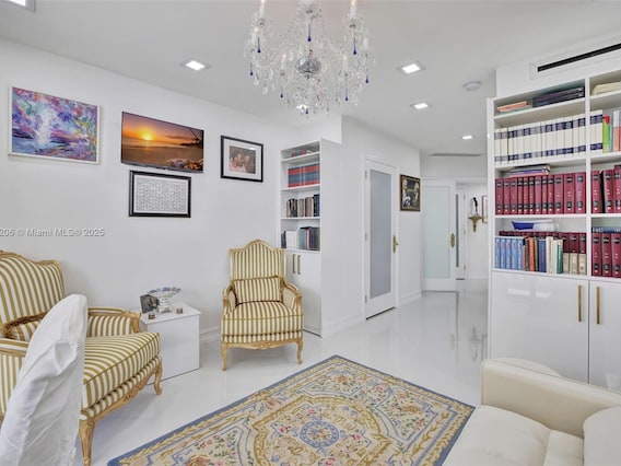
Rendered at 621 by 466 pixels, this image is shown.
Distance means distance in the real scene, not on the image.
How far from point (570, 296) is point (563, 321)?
178 mm

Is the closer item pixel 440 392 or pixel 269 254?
pixel 440 392

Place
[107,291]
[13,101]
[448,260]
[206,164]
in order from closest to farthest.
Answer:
1. [13,101]
2. [107,291]
3. [206,164]
4. [448,260]

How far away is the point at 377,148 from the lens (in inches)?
179

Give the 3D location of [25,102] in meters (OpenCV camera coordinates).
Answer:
(-2.18, -1.00, 2.41)

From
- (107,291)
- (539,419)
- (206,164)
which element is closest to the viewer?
(539,419)

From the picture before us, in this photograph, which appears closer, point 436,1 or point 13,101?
point 436,1

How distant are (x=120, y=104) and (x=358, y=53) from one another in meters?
2.25

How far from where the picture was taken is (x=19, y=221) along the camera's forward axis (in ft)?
7.88

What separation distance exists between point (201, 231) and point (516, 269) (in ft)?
9.82

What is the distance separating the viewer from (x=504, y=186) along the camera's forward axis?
251cm

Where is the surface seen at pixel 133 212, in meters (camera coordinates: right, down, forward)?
(-1.66, -0.19, 2.96)

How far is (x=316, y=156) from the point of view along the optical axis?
3.86 meters

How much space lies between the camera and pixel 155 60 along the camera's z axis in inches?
104

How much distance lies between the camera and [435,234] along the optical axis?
6.31 meters

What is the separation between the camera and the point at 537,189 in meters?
2.36

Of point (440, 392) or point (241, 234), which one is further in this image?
point (241, 234)

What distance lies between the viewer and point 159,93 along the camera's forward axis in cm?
315

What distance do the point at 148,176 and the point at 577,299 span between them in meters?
3.67

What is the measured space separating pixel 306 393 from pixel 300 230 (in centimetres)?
198

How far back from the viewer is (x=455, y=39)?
229 centimetres

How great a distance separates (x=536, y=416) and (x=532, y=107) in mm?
2184

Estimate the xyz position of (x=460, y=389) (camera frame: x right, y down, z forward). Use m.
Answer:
(1.18, 1.23, 2.43)
